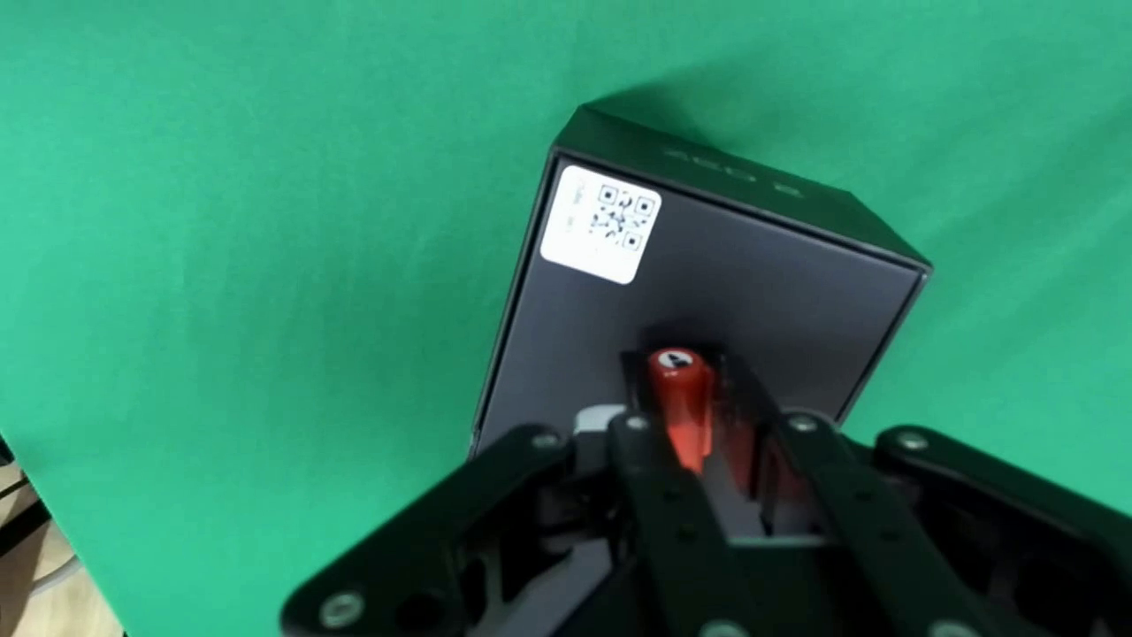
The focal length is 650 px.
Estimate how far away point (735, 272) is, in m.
0.167
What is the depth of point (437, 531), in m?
0.095
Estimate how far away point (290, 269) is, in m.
0.263
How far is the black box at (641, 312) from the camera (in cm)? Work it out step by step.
Actual span ~ 9.9 cm
Endpoints: (515, 276), (867, 378)
Span in pixels = sqrt((867 - 515)**2 + (378 - 276)**2) = 366 px
Depth = focal length * actual span / span in pixels = 650 * 9.9 / 366 = 17.6 cm
